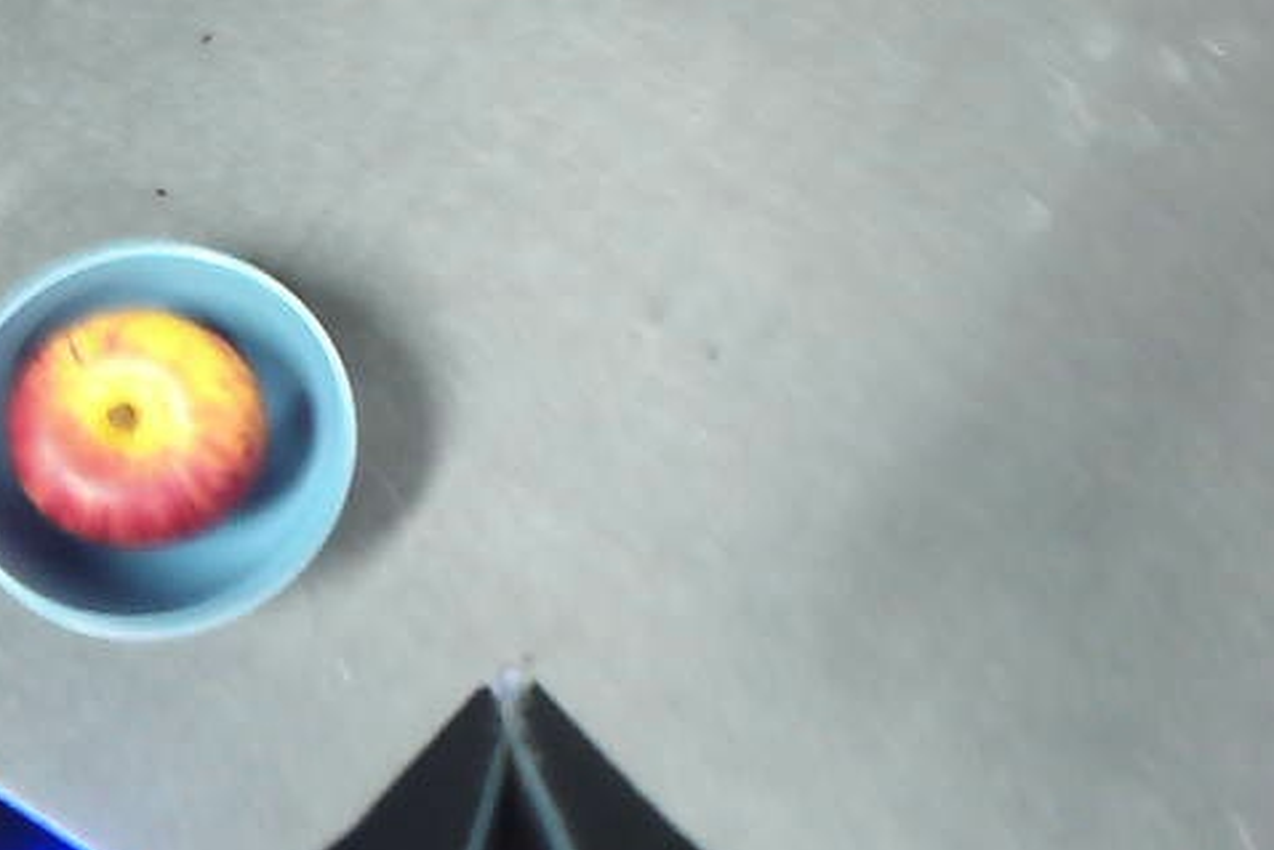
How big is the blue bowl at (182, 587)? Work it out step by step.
Physical span ≈ 12.0 cm
Edge pixels: (3, 587), (294, 297)
Span in pixels = √((294 - 3)² + (587 - 297)²) = 411 px
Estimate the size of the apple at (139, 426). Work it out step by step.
Physical span ≈ 7.2 cm
Edge pixels: (9, 426), (265, 426)
Span in pixels = 265 - 9 = 256 px
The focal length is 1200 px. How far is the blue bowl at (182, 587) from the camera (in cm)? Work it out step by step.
Depth = focal length · physical span / span in pixels = 1200 · 12.0 / 411 = 35.0 cm
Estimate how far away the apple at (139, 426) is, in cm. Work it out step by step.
Depth = focal length · physical span / span in pixels = 1200 · 7.2 / 256 = 33.8 cm
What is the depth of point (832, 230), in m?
0.433
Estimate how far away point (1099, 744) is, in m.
0.406
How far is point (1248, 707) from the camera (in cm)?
40.9
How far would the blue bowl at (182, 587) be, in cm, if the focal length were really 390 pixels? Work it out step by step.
Depth = focal length · physical span / span in pixels = 390 · 12.0 / 411 = 11.4 cm
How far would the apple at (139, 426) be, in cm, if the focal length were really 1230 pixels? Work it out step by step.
Depth = focal length · physical span / span in pixels = 1230 · 7.2 / 256 = 34.6 cm
